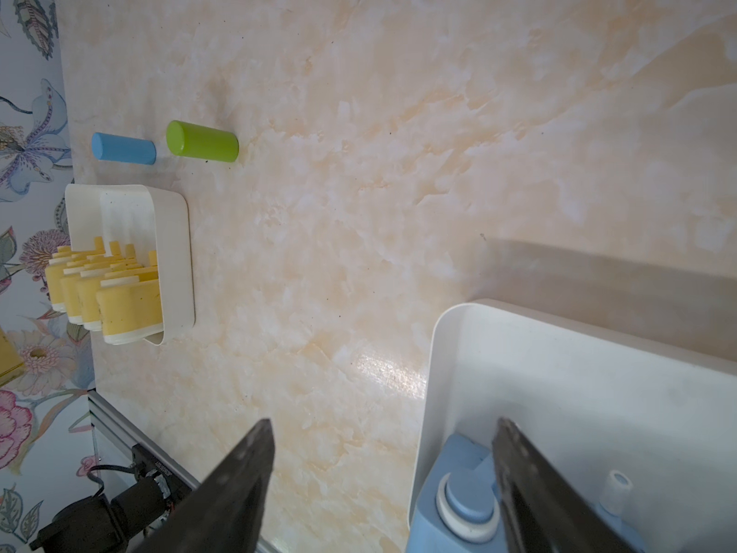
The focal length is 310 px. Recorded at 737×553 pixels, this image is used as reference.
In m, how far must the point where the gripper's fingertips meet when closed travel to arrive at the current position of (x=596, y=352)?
0.161

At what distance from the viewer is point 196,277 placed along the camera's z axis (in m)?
0.409

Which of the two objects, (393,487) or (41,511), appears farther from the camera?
(41,511)

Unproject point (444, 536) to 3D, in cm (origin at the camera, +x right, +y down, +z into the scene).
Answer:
(4.2, 13.2, 17.2)

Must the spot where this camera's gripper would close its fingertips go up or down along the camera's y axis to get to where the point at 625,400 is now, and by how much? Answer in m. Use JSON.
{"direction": "down", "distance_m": 0.022}

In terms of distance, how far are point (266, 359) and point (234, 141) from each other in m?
0.223

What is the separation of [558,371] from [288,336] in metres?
0.248

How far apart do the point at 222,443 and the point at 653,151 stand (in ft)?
1.722

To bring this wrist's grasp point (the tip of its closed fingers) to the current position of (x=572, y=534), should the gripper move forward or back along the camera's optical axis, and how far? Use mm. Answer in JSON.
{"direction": "back", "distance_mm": 32}

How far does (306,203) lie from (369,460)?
9.25 inches

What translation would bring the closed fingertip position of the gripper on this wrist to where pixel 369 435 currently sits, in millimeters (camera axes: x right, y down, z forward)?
(-4, 91, 199)

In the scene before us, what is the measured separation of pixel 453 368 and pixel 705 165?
0.600ft

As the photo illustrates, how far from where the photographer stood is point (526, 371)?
0.208m

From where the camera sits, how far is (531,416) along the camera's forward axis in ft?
0.691

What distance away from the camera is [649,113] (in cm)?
15.6

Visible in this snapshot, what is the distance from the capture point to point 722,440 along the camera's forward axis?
0.160m

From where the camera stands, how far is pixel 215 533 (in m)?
0.068

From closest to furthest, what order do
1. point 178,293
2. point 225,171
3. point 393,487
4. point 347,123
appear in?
1. point 347,123
2. point 393,487
3. point 225,171
4. point 178,293

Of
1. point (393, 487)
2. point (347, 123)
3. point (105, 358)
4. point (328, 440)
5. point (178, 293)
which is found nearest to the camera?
point (347, 123)

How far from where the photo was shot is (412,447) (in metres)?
0.271

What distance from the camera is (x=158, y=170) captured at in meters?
0.421

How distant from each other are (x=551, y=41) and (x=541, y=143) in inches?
2.13

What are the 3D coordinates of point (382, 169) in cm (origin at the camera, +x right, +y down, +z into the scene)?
(1.1, -8.1, 24.6)

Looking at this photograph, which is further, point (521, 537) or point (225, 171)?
point (225, 171)

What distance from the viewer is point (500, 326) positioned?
21.3 centimetres

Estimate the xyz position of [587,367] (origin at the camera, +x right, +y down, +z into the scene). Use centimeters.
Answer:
(13.7, 5.3, 18.8)
